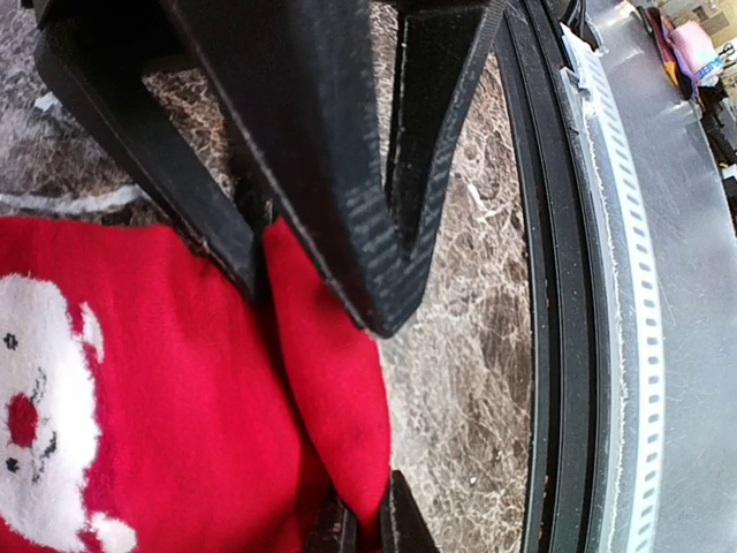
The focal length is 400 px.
What's the depth to the spot at [92, 406]?
[A] 7 cm [B] 14 cm
[A] 7 cm
which of the spot at [250, 392] and the spot at [667, 318] does the camera see from farther away
[A] the spot at [250, 392] [B] the spot at [667, 318]
[B] the spot at [667, 318]
Compared with the spot at [536, 417], is the spot at [629, 97] farther from the camera?
[A] No [B] Yes
[B] Yes
Distance of the spot at [38, 416] from the lens?
[A] 3 cm [B] 6 cm [C] 2 cm [D] 12 cm
[B] 6 cm
How far into the scene is the spot at [318, 527], counting from the camera?
[A] 3 cm [B] 6 cm [C] 1 cm
[B] 6 cm
